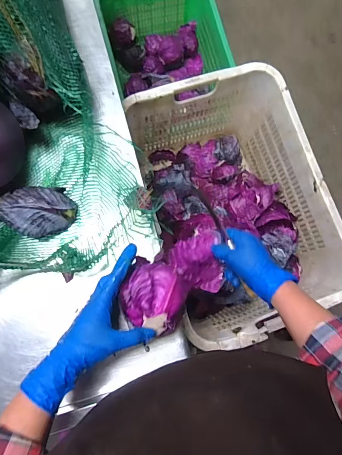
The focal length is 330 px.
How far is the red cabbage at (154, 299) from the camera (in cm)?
44.6
